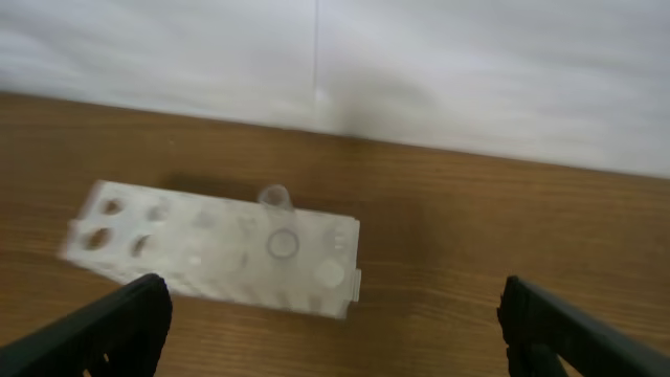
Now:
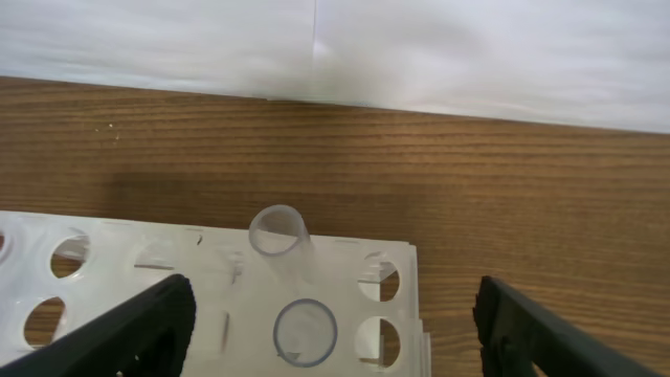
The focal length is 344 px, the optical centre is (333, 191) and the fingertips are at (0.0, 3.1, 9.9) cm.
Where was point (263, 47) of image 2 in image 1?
[280, 94]
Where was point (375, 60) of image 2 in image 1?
[359, 105]
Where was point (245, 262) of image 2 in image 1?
[256, 223]
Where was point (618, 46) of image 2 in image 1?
[531, 106]
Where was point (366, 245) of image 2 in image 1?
[329, 218]
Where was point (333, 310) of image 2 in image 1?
[299, 240]
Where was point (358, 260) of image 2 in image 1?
[323, 227]
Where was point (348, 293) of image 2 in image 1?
[315, 246]
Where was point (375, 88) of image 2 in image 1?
[361, 125]
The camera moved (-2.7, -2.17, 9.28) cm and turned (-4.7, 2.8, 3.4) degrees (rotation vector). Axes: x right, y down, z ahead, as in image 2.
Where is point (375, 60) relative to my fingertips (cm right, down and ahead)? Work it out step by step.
Match in image 1: (359, 105)
Lens distortion: small
With the camera's turn undone = (359, 105) rotated by (4.7, -2.8, -3.4) degrees = (336, 74)
Disparity in x = 336 - 375 = -39 px
Pixels from centre = 336 - 333 = 3 px
Depth = (focal length * move right - pixels from centre * move ahead) / disparity = (344 * (-2.7) - 3 * 9.28) / (-39) = (-928.8 - 27.84) / (-39) = -956.64 / (-39) = 24.5 cm
Right of the camera = (x - centre x) * depth / focal length = (375 - 333) * 24.5 / 344 = 3.0 cm
Down from the camera = (y - centre y) * depth / focal length = (60 - 191) * 24.5 / 344 = -9.3 cm
From the fingertips = (right, down, depth) - fingertips = (3.0, -9.3, 24.5) - (0.0, 3.1, 9.9) = (3.0, -12.4, 14.6) cm
Between the fingers? no
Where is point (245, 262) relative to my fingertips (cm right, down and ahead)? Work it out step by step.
Match in image 1: (256, 223)
Lens distortion: small
With the camera's turn undone = (256, 223) rotated by (4.7, -2.8, -3.4) degrees = (240, 200)
Disparity in y = 200 - 262 = -62 px
Pixels from centre = 200 - 191 = 9 px
Depth = (focal length * move down - pixels from centre * move ahead) / disparity = (344 * (-2.17) - 9 * 9.28) / (-62) = (-746.48 - 83.52) / (-62) = -830 / (-62) = 13.4 cm
Right of the camera = (x - centre x) * depth / focal length = (245 - 333) * 13.4 / 344 = -3.4 cm
Down from the camera = (y - centre y) * depth / focal length = (262 - 191) * 13.4 / 344 = 2.8 cm
From the fingertips = (right, down, depth) - fingertips = (-3.4, 2.8, 13.4) - (0.0, 3.1, 9.9) = (-3.4, -0.3, 3.5) cm
Between the fingers? no
